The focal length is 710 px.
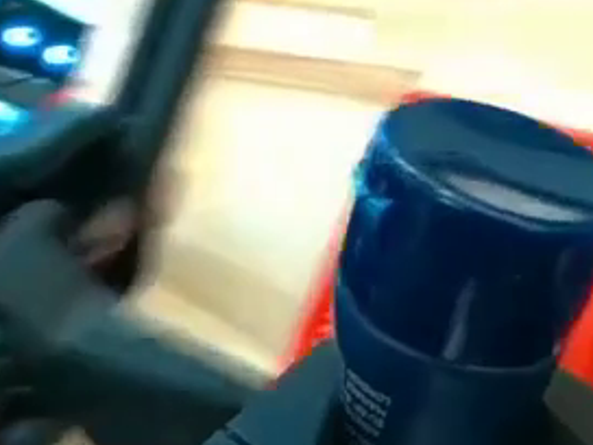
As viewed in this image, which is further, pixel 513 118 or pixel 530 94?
pixel 530 94

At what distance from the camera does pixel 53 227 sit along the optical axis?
161mm

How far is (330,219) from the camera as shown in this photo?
1.266 feet

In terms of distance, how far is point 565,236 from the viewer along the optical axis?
63 millimetres

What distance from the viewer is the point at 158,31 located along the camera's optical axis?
53.8 cm

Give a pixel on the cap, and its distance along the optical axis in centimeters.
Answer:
(478, 238), 6.4 centimeters

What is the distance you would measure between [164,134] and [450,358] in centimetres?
46.7

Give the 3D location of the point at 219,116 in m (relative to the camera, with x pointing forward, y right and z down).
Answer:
(0.486, -0.050, -0.070)

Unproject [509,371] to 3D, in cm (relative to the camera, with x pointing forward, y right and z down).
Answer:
(7.1, 2.2, 1.5)

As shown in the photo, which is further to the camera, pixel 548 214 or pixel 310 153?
pixel 310 153

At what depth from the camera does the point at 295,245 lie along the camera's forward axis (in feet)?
1.315

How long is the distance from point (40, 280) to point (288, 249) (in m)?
0.258

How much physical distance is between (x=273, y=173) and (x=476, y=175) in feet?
1.200

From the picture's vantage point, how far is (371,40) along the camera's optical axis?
1.320 feet

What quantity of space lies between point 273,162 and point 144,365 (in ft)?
0.992

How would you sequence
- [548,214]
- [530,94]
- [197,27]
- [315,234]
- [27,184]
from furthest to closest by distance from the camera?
1. [197,27]
2. [315,234]
3. [530,94]
4. [27,184]
5. [548,214]

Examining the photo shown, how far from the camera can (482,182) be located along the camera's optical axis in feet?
0.219

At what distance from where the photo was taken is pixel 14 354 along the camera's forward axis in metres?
0.152
